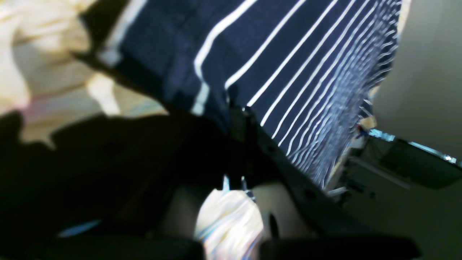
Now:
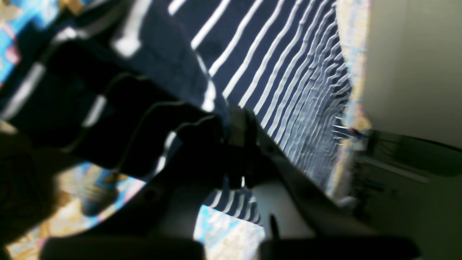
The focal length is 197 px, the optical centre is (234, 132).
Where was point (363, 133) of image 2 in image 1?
[366, 131]
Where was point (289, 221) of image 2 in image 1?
on the gripper
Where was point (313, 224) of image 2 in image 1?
on the gripper
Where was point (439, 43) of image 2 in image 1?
out of view
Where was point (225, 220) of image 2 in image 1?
hidden
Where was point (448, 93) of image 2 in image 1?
out of view
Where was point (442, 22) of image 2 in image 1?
out of view
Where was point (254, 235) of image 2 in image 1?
hidden
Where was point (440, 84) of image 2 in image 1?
out of view
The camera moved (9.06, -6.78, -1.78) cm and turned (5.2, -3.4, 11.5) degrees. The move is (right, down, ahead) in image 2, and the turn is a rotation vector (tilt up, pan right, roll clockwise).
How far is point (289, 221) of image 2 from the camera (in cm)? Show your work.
Same point in image 1: it moves with the camera, so can't triangulate
Depth by eye ≈ 6.7 cm
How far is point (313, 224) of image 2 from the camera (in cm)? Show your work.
Same point in image 1: it moves with the camera, so can't triangulate
Depth by eye ≈ 5.5 cm
